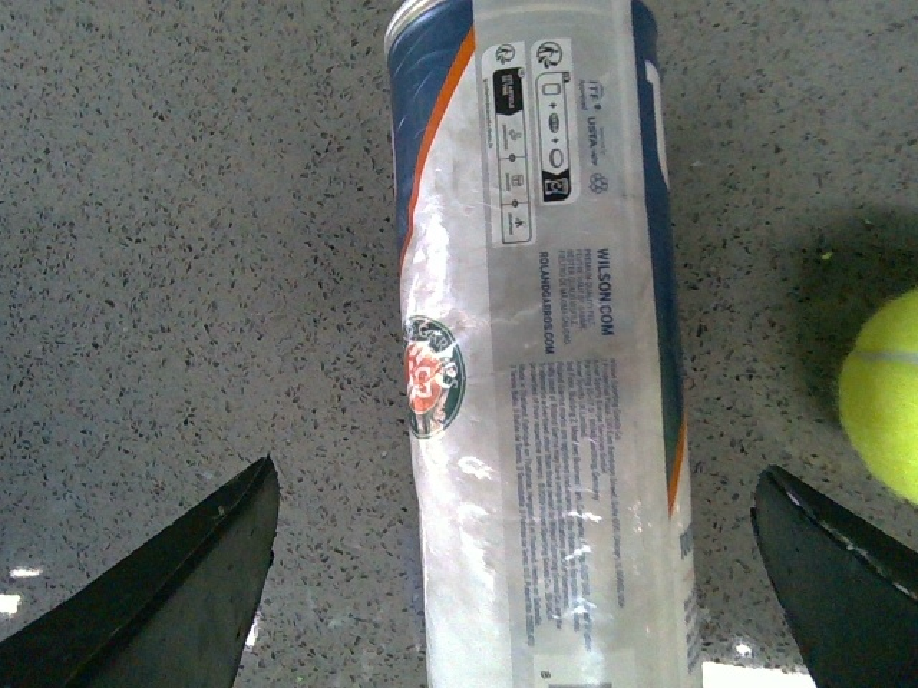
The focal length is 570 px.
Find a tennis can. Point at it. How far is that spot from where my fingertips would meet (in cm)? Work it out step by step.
Where the fingertips would meet: at (504, 479), depth: about 10.0 cm
Tennis can: at (542, 359), depth: about 12.8 cm
Forward = object depth - fingertip depth = 12.8 - 10.0 = 2.8 cm
Right of the fingertips: about 1.1 cm
Down from the fingertips: about -2.1 cm
Distance = sqrt(forward^2 + right^2 + down^2) = sqrt(2.8^2 + 1.1^2 + (-2.1)^2) = 3.7 cm
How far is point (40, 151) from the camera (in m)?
0.225
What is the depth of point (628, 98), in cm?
13.0
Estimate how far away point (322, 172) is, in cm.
20.9
